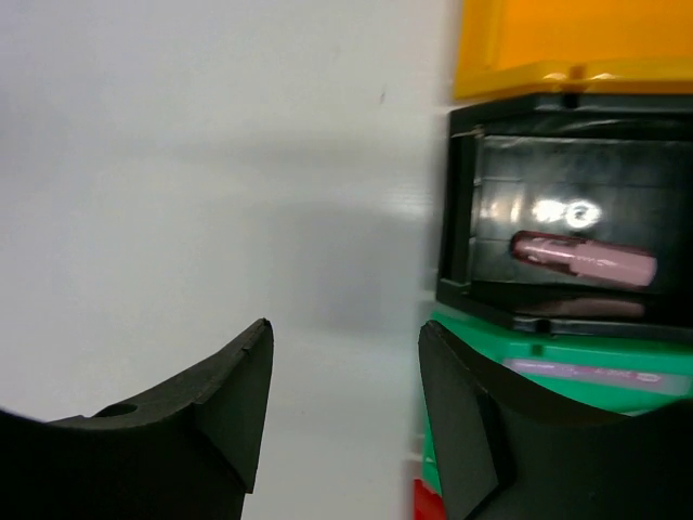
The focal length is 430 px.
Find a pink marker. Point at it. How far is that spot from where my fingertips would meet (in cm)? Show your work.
Where the fingertips would meet: pixel (346, 327), depth ≈ 14.9 cm
Pink marker: pixel (576, 257), depth ≈ 27.1 cm
Forward = object depth - fingertip depth = 27.1 - 14.9 = 12.2 cm
Right of the fingertips ≈ 14.5 cm
Down from the fingertips ≈ -2.7 cm
Straight-line distance = √(forward² + right² + down²) = √(12.2² + 14.5² + (-2.7)²) = 19.1 cm
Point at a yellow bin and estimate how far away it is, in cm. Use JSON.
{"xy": [521, 46], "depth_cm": 26.9}
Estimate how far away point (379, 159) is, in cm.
30.0
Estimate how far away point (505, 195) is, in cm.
28.5
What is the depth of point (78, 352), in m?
0.373
